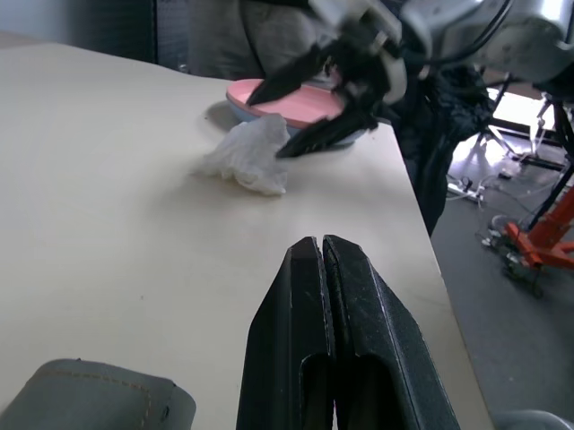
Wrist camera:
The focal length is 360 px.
Question: I'm checking: the blue plate @ 236,109 further than 0.2 meters from the camera? Write 1 for yes and 0 for no.
Answer: 1

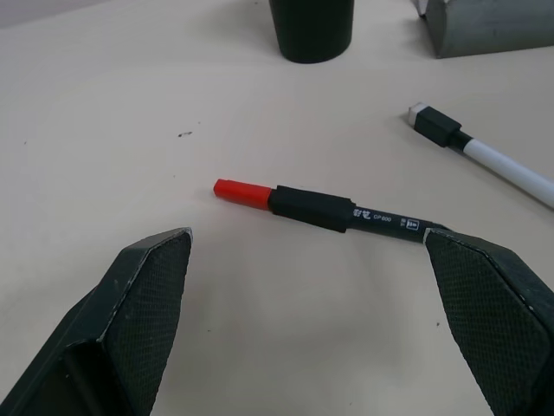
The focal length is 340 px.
Question: I'm checking: the red-end marker @ 325,209 further than 0.33 meters from the camera? Write 1 for yes and 0 for no.
Answer: 0

